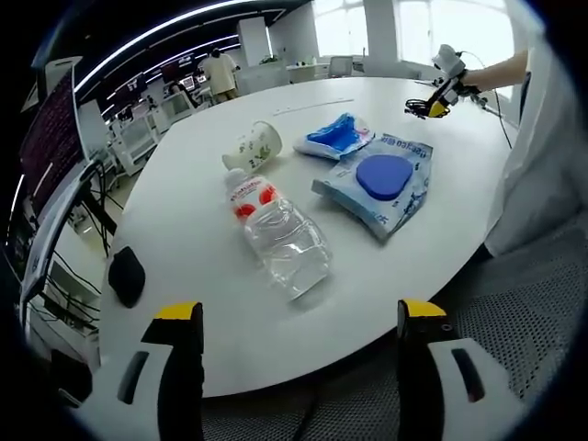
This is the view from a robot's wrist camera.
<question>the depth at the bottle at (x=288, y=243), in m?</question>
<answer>approx. 0.158 meters</answer>
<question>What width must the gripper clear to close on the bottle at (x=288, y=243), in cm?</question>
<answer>approx. 5.3 centimeters</answer>
